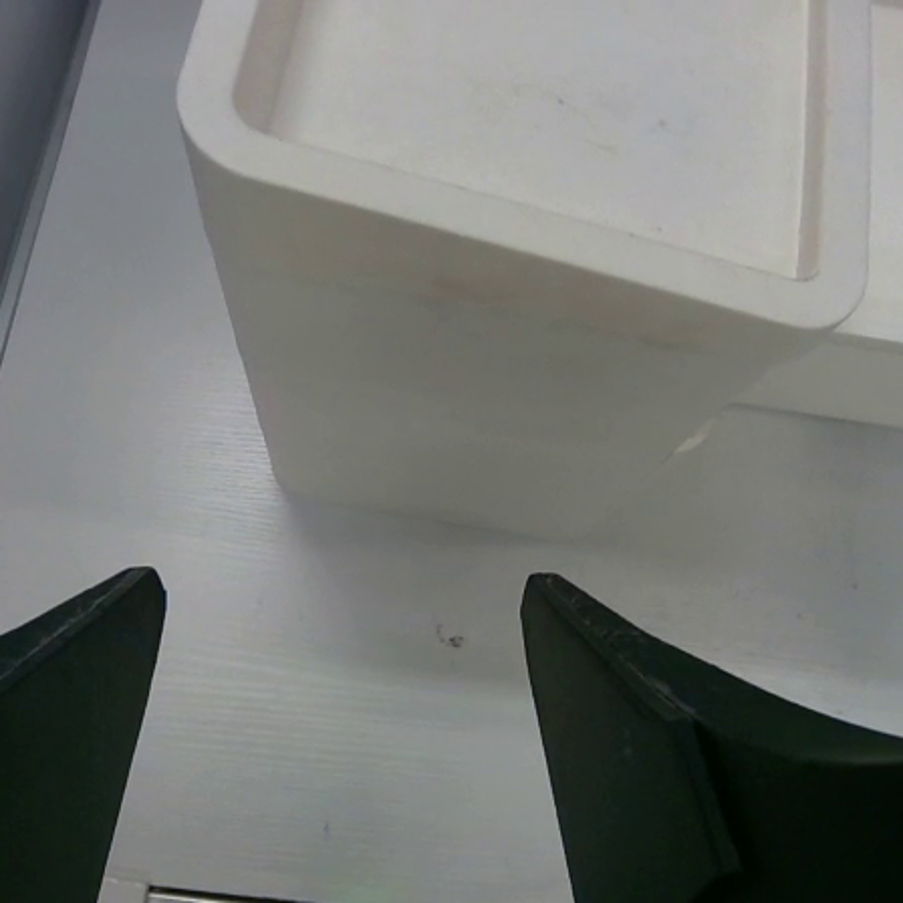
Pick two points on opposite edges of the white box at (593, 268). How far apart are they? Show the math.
True size ≈ 18.3 cm
Endpoints: (218, 268), (865, 268)
Size in pixels = 865 − 218 = 647 px
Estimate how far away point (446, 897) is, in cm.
38.8
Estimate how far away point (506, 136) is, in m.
0.234
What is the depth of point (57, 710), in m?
0.100
